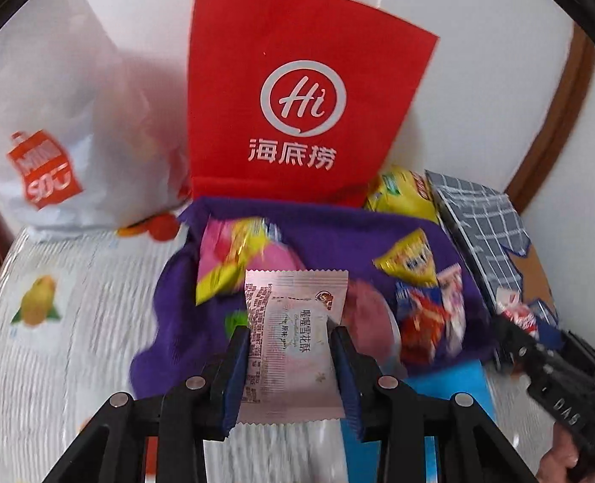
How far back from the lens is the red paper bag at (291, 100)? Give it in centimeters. 22.9 cm
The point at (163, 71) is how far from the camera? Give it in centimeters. 25.9 cm
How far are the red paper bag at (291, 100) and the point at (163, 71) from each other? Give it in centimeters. 19.4 cm
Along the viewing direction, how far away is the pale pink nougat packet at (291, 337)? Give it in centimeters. 11.0 cm
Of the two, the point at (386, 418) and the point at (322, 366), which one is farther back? the point at (322, 366)
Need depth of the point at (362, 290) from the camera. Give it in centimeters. 18.8 cm
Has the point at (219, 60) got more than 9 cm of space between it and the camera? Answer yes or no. yes
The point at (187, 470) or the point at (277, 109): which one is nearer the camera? the point at (187, 470)
